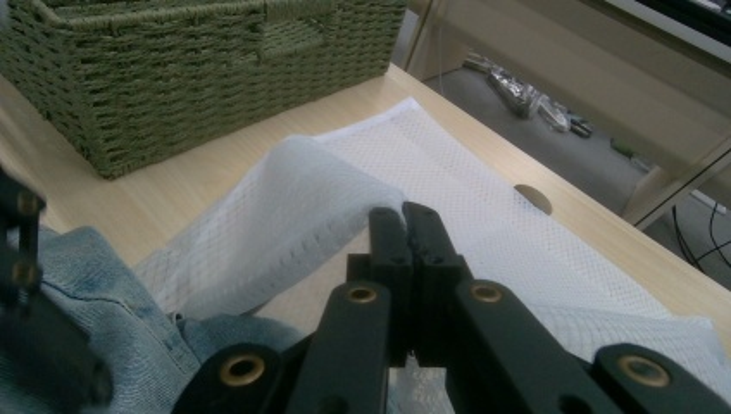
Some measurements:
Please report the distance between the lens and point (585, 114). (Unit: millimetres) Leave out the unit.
1456
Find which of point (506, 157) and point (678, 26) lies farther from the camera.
point (678, 26)
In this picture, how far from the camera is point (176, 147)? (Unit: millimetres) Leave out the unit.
316
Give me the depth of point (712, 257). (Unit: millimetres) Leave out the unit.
1667
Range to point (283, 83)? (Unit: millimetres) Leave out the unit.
375
